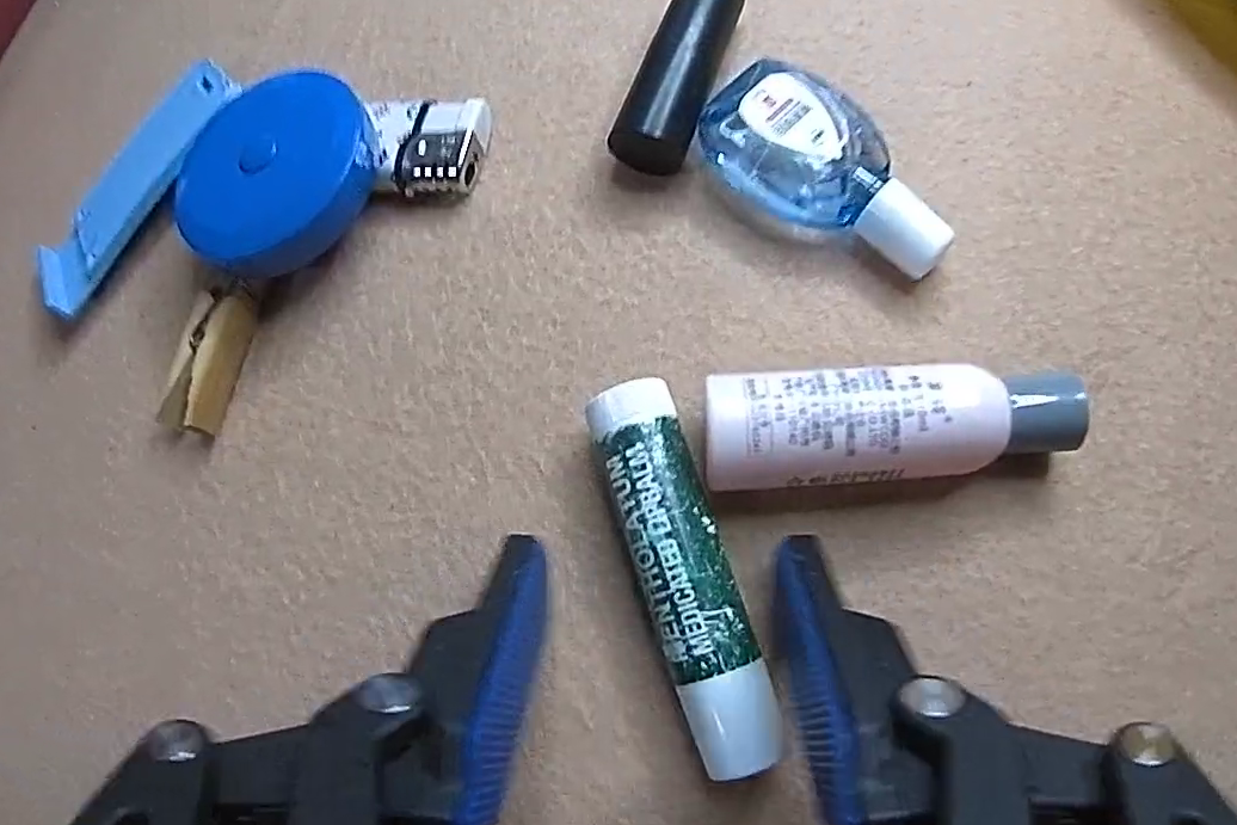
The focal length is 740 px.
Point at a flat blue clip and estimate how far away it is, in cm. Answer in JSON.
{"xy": [110, 201], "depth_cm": 15.8}
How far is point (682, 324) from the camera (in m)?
0.146
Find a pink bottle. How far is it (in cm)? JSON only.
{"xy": [850, 441], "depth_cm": 11.7}
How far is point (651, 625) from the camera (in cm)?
12.9
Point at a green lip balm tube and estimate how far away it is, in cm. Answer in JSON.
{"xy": [681, 577], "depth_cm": 11.6}
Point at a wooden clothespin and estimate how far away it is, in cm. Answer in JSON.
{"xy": [210, 367], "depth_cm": 13.9}
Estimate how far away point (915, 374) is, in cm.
12.1
